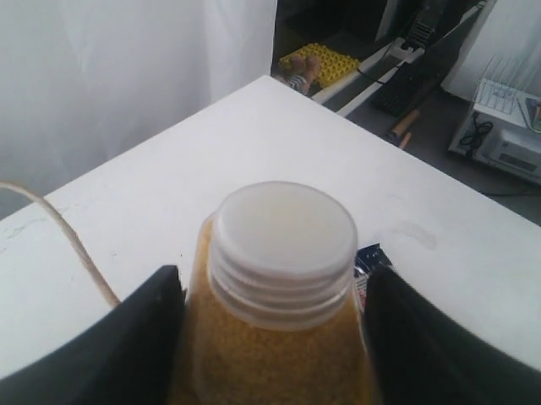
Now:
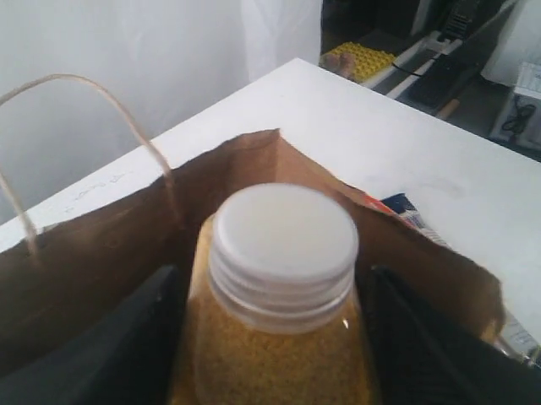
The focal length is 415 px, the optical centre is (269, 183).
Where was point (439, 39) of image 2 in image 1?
[402, 46]
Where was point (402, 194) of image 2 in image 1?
[377, 245]
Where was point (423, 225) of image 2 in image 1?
hidden
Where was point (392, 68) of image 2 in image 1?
[357, 74]
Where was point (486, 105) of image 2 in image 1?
[445, 117]
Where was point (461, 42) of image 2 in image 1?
[423, 51]
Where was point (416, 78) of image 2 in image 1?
[379, 85]
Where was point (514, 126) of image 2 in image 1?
[471, 142]
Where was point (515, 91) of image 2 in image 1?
[474, 108]
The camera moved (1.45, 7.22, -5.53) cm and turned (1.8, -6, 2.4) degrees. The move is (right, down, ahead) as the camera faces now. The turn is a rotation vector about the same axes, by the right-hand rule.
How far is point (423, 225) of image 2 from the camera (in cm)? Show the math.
Same point in image 1: hidden, so can't triangulate
Depth ≈ 54.6 cm
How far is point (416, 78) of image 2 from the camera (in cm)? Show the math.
Same point in image 1: (379, 85)
Lens distortion: small
Corrected for the turn = (379, 85) rotated by (-1.8, 6, -2.4) degrees = (422, 90)
Parallax in y = 90 - 78 = 12 px
Pixels from centre = 90 - 183 = -93 px
Depth = (focal length × move down - pixels from centre × move ahead) / parallax = (415 × 7.22 - (-93) × (-5.53)) / 12 = (2996.3 - 514.29) / 12 = 2482.01 / 12 = 206.8 cm
